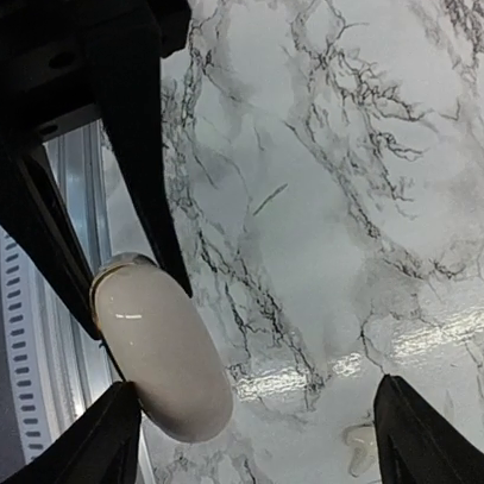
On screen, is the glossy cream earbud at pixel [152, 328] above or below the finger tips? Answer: In the camera image, the glossy cream earbud at pixel [152, 328] is above the finger tips.
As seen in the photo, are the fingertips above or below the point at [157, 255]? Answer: In the photo, the fingertips are below the point at [157, 255].
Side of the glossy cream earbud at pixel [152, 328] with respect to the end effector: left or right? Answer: The answer is left.
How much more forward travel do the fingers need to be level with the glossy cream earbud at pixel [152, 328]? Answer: About 0.008 m along the axis.
